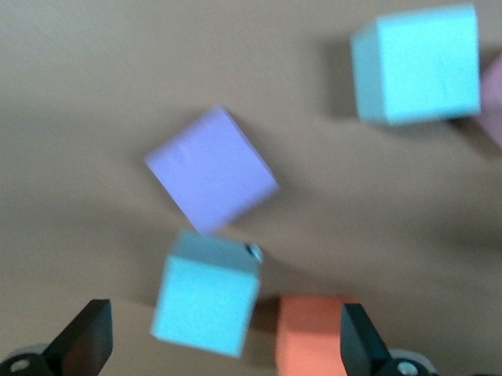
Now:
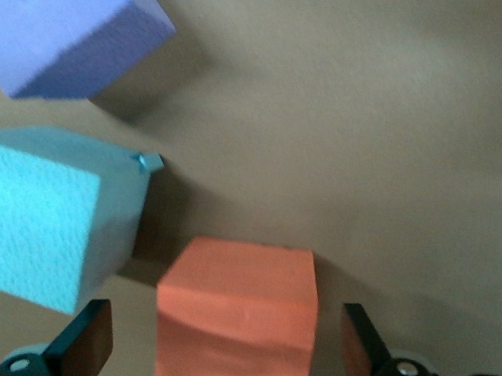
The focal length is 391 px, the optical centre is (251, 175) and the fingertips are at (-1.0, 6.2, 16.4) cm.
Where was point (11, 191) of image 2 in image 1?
[200, 286]
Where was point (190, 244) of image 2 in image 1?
[286, 301]
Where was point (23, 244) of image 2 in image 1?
[206, 317]
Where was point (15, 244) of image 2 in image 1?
[202, 318]
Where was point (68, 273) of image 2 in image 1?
[232, 331]
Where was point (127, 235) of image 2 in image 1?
[253, 302]
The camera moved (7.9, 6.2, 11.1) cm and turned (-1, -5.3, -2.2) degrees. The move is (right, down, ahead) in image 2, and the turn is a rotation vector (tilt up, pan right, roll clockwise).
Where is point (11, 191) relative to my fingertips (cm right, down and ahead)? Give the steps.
Match in image 1: (200, 286)
Lens distortion: small
Without the rotation = (200, 286) rotated by (1, 5.3, 2.2) degrees = (233, 276)
Shift in x = 233 - 11 = 222 px
Pixels from centre = 233 - 251 = -18 px
Depth = (focal length * move right - pixels from centre * move ahead) / shift = (391 * 7.9 - (-18) * 11.1) / 222 = (3088.9 - (-199.8)) / 222 = 3288.7 / 222 = 14.8 cm
Right of the camera = (x - centre x) * depth / focal length = (11 - 251) * 14.8 / 391 = -9.1 cm
Down from the camera = (y - centre y) * depth / focal length = (191 - 175) * 14.8 / 391 = 0.6 cm
Offset = (right, down, depth) - fingertips = (-9.1, 0.6, 14.8) - (-1.0, 6.2, 16.4) = (-8.1, -5.6, -1.6) cm
Is that point where the fingertips would close? no
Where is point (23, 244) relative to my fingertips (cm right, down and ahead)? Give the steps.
Match in image 1: (206, 317)
Lens distortion: small
Without the rotation = (206, 317) rotated by (1, 5.3, 2.2) degrees = (237, 307)
Shift in x = 237 - 23 = 214 px
Pixels from centre = 237 - 251 = -14 px
Depth = (focal length * move right - pixels from centre * move ahead) / shift = (391 * 7.9 - (-14) * 11.1) / 214 = (3088.9 - (-155.4)) / 214 = 3244.3 / 214 = 15.2 cm
Right of the camera = (x - centre x) * depth / focal length = (23 - 251) * 15.2 / 391 = -8.9 cm
Down from the camera = (y - centre y) * depth / focal length = (244 - 175) * 15.2 / 391 = 2.7 cm
Offset = (right, down, depth) - fingertips = (-8.9, 2.7, 15.2) - (-1.0, 6.2, 16.4) = (-7.9, -3.5, -1.2) cm
Is that point where the fingertips would close? no
